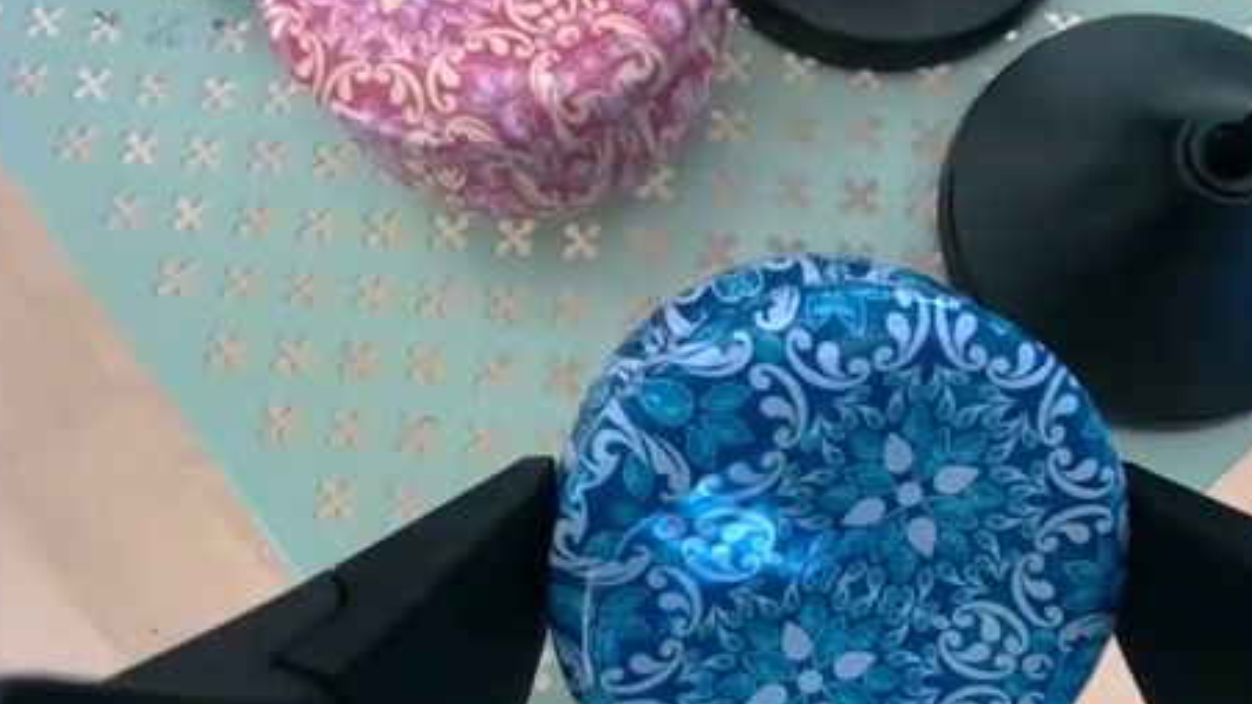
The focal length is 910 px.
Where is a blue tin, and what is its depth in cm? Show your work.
Position in the image: (835, 541)
Opposite edges: (557, 516), (1124, 584)
Span in pixels = sqrt((1124 - 557)**2 + (584 - 516)**2) = 571 px
Real span ~ 5.8 cm
Distance from the camera = focal length * real span / span in pixels = 910 * 5.8 / 571 = 9.2 cm
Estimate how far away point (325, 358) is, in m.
0.147
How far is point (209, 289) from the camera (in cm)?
15.0
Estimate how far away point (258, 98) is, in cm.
15.7
